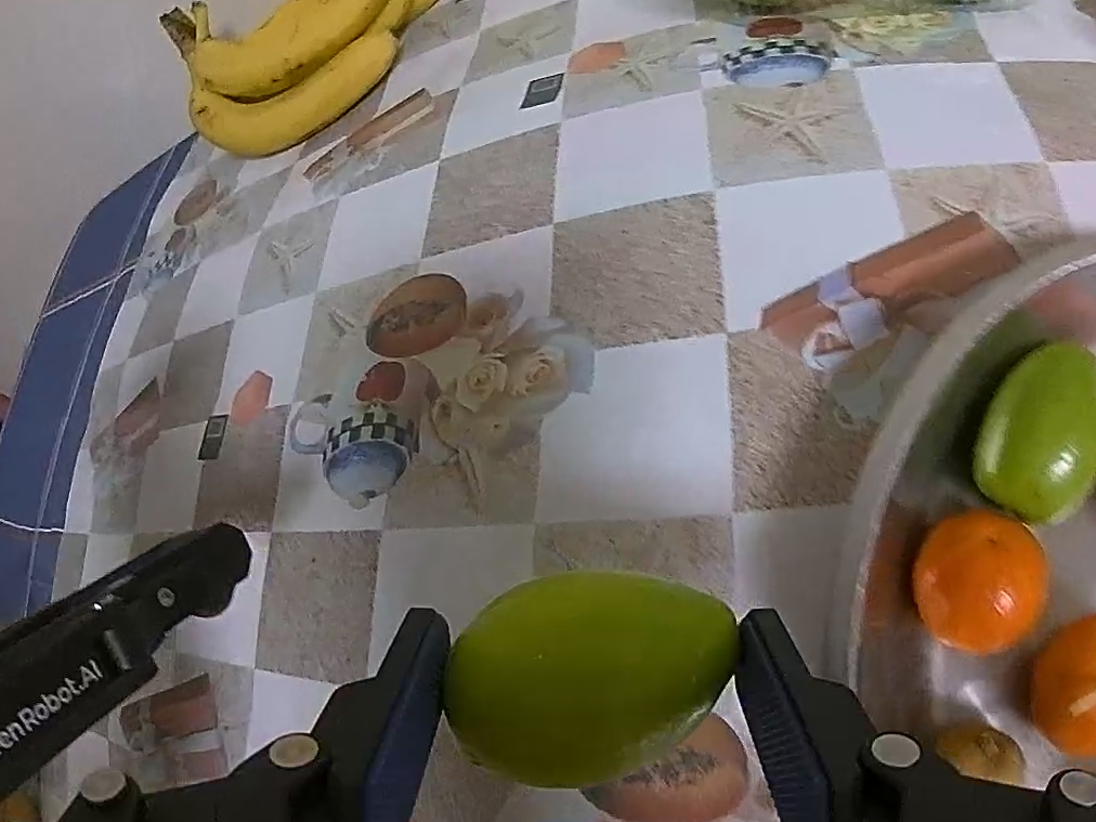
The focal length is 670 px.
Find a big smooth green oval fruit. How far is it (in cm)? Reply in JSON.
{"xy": [590, 691], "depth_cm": 9.9}
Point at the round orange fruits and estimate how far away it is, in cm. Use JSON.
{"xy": [980, 579], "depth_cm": 13.5}
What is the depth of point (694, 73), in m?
0.257
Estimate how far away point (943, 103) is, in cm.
20.6
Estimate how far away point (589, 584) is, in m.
0.110
